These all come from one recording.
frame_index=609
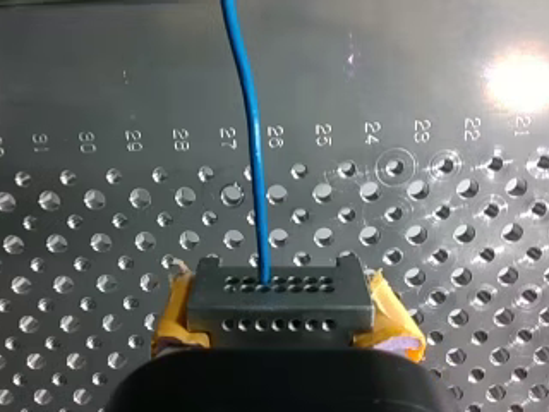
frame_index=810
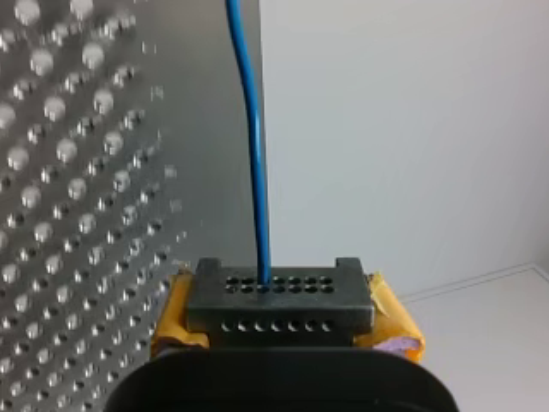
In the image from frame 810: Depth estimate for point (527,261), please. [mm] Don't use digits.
One thousand four hundred ninety-nine millimetres

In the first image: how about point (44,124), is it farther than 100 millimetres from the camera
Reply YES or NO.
YES

